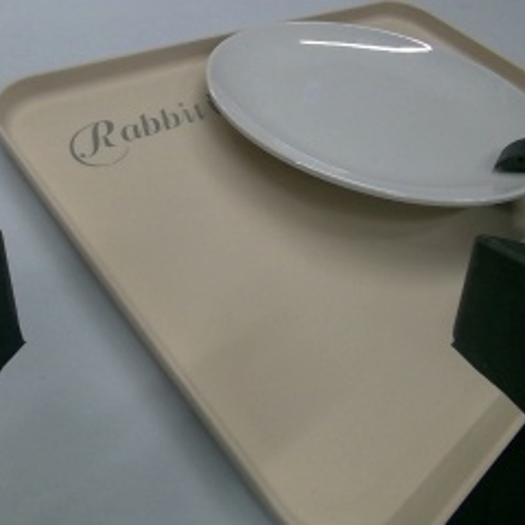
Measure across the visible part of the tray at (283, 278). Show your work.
Physical size: about 27.0 cm
Edge pixels: (62, 71), (517, 426)
Apparent size = sqrt((517 - 62)^2 + (426 - 71)^2) = 577 px
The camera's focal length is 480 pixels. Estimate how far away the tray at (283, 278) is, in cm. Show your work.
Depth = focal length * physical size / apparent size = 480 * 27.0 / 577 = 22.5 cm
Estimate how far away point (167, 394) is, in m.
0.17
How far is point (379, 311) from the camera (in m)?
0.21
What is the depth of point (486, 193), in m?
0.23
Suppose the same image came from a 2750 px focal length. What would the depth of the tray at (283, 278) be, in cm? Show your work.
Depth = focal length * physical size / apparent size = 2750 * 27.0 / 577 = 128.7 cm
